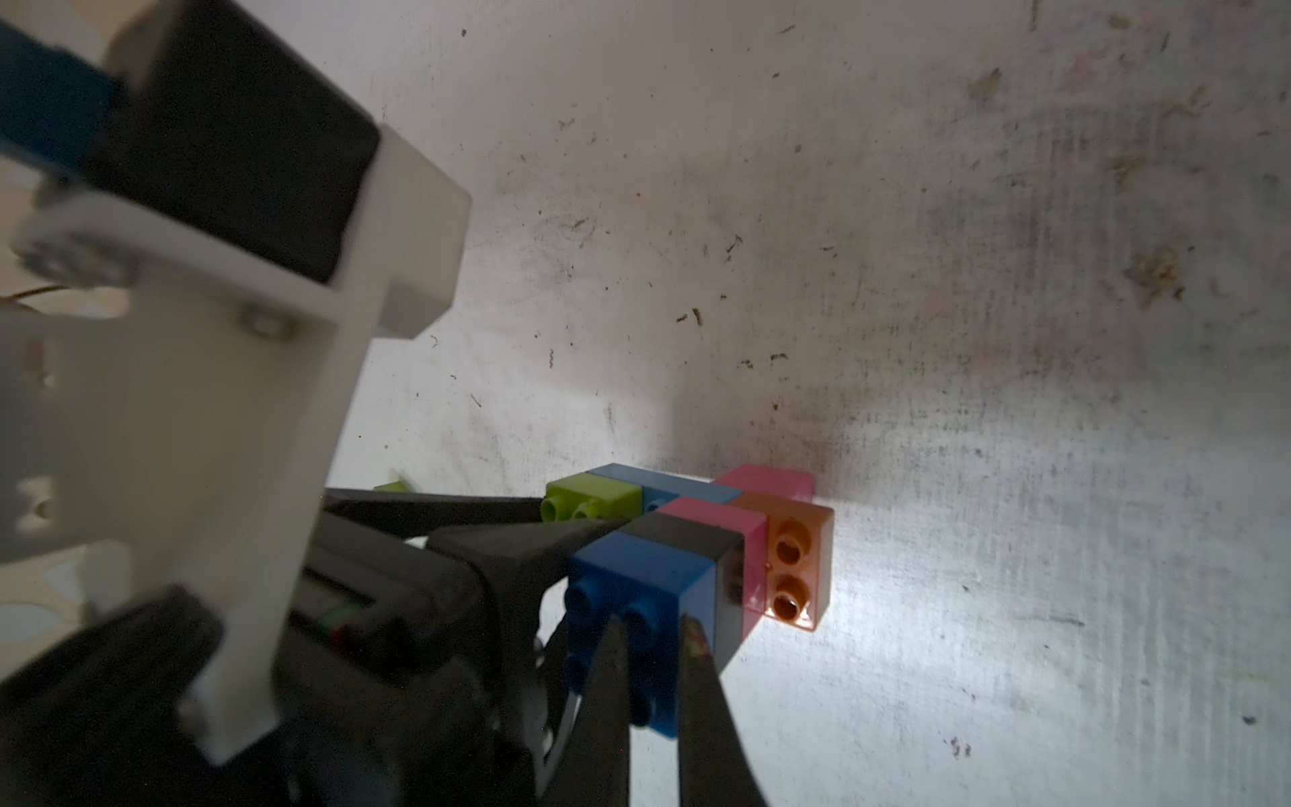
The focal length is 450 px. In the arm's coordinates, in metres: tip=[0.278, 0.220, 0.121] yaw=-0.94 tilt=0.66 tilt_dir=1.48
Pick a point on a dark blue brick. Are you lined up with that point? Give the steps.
Dark blue brick: pixel (629, 574)
Spot straight below the gripper: (658, 651)
Offset right in the picture ~ -0.007 m
Offset up in the picture ~ 0.015 m
Picture right, in the arm's axes = (cos(yaw), sin(yaw)) = (cos(-0.94), sin(-0.94)) = (0.590, -0.808)
Picture up, in the arm's axes = (-sin(yaw), cos(yaw)) = (0.808, 0.590)
Move = offset right * picture right + offset up * picture up = -0.007 * (0.590, -0.808) + 0.015 * (0.808, 0.590) = (0.008, 0.015) m
New position = tip + move = (0.278, 0.220) + (0.008, 0.015) = (0.286, 0.235) m
Distance to move = sqrt(0.008**2 + 0.015**2) = 0.017 m
Lined up (within 0.02 m)? 0.017 < 0.02, so yes
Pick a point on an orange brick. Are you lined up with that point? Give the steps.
Orange brick: pixel (795, 560)
Spot straight below the gripper: (658, 651)
Offset right in the picture ~ 0.013 m
Offset up in the picture ~ 0.001 m
Picture right, in the arm's axes = (cos(yaw), sin(yaw)) = (cos(-0.94), sin(-0.94)) = (0.590, -0.808)
Picture up, in the arm's axes = (-sin(yaw), cos(yaw)) = (0.808, 0.590)
Move = offset right * picture right + offset up * picture up = 0.013 * (0.590, -0.808) + 0.001 * (0.808, 0.590) = (0.008, -0.010) m
New position = tip + move = (0.278, 0.220) + (0.008, -0.010) = (0.286, 0.210) m
Distance to move = sqrt(0.008**2 + (-0.010)**2) = 0.013 m
Lined up (within 0.02 m)? 0.013 < 0.02, so yes
